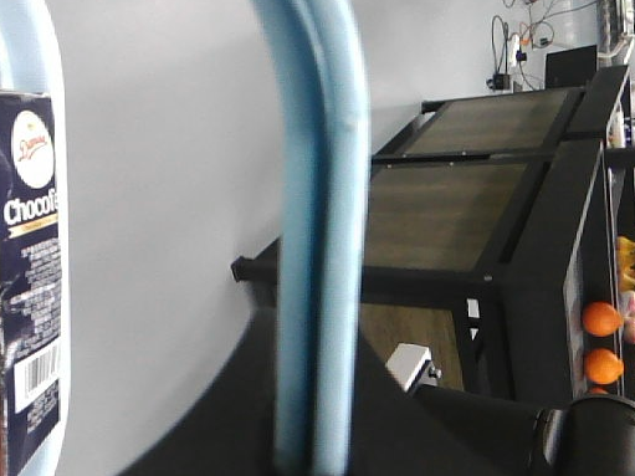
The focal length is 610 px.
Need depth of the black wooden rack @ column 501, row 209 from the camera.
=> About 57.9 inches from the camera.
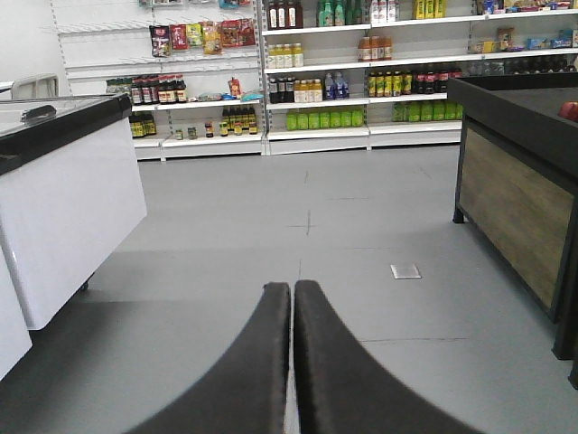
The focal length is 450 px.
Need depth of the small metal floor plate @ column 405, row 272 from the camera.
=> About 77.6 inches from the camera.
